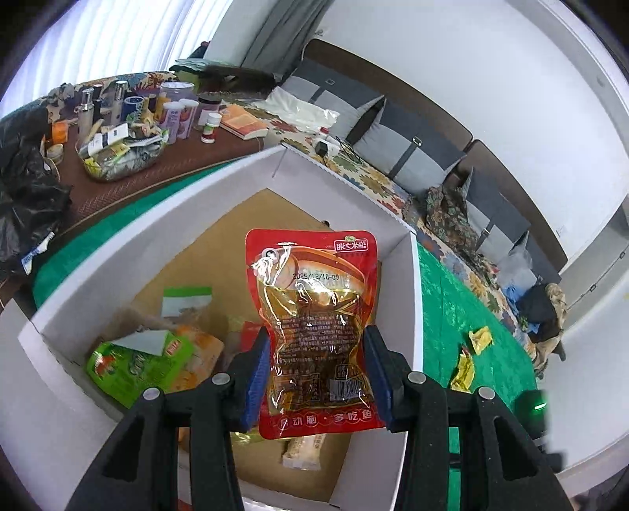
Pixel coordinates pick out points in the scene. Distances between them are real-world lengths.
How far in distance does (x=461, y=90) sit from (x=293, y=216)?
1.566 m

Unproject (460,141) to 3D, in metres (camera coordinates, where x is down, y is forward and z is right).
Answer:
(-0.812, 1.187, 0.901)

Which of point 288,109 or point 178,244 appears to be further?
point 288,109

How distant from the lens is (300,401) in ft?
0.363

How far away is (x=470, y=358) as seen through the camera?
1.455ft

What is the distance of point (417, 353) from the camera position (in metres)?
0.245

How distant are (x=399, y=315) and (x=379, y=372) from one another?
0.835 feet

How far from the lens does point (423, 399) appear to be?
63 millimetres

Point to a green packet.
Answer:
[137, 365]

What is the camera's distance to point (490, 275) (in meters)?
1.162

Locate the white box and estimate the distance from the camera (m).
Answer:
(412, 314), 0.292 m

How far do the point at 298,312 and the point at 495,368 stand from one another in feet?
2.212

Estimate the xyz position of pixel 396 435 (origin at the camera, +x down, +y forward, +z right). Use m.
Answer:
(0.155, 0.181, 0.074)

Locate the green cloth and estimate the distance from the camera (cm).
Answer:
(451,299), 58.3 cm

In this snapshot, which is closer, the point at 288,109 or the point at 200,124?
the point at 200,124

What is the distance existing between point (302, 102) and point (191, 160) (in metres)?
0.912

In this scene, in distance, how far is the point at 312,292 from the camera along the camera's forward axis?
12.5 cm

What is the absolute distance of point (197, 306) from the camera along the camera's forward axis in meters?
0.249

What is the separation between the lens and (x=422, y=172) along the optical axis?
1.203 meters

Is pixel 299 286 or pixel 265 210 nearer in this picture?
pixel 299 286

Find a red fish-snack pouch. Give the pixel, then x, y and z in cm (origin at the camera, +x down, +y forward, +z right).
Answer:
[314,335], at (3.3, 12.1, -0.2)
